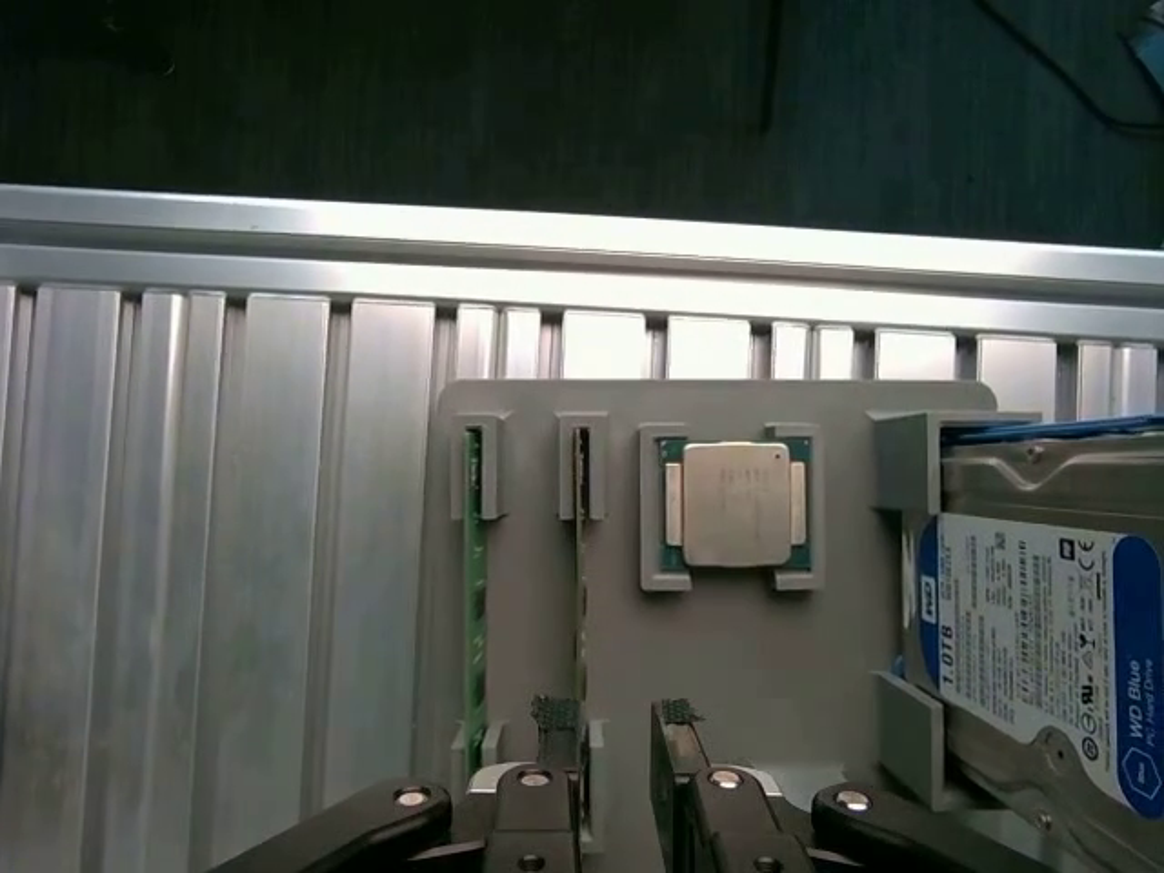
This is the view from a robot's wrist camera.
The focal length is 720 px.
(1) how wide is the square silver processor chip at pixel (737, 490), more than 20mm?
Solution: yes
